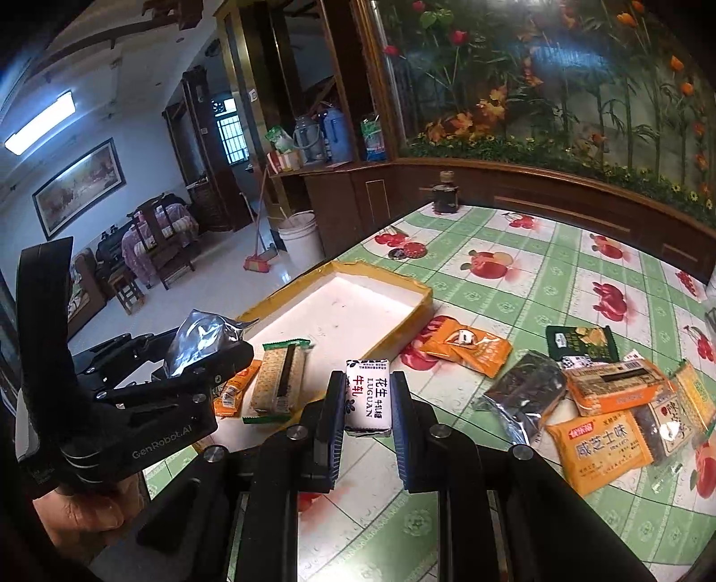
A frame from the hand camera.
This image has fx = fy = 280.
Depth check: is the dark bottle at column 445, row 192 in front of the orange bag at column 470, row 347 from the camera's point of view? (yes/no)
no
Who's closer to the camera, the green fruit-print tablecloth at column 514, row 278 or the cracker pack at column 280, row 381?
the cracker pack
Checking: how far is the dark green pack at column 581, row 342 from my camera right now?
23 cm
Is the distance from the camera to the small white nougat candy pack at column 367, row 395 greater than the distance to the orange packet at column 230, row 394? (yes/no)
no
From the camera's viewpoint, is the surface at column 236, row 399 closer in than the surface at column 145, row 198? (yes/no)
yes
